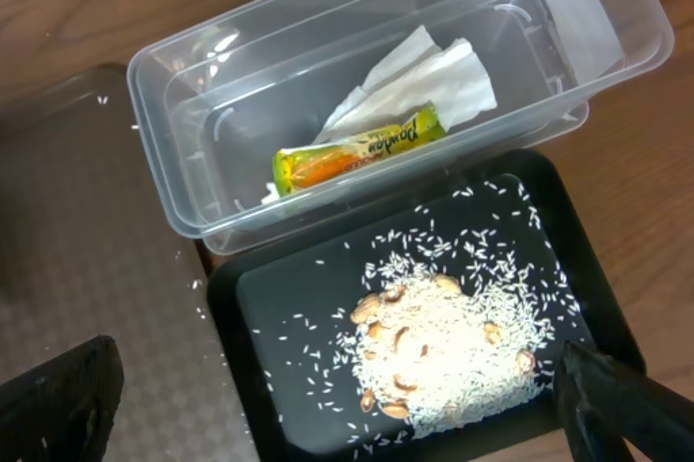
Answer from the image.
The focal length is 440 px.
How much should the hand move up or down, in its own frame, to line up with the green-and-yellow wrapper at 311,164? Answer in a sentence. The gripper's vertical error to the green-and-yellow wrapper at 311,164, expressed in its own frame, is 3.0 cm down.
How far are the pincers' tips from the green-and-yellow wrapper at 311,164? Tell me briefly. 24.6 cm from the fingertips.
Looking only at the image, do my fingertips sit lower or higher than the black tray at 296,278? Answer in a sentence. In the image, the fingertips appear lower than the black tray at 296,278.
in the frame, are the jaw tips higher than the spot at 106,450 Yes.
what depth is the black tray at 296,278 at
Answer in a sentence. The camera is 35.5 cm from the black tray at 296,278.
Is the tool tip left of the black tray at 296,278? No
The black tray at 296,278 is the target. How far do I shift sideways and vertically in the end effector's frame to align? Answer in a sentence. The in-plane displacement from the gripper axis to the black tray at 296,278 amounts to 3.1 cm left and 12.2 cm down.
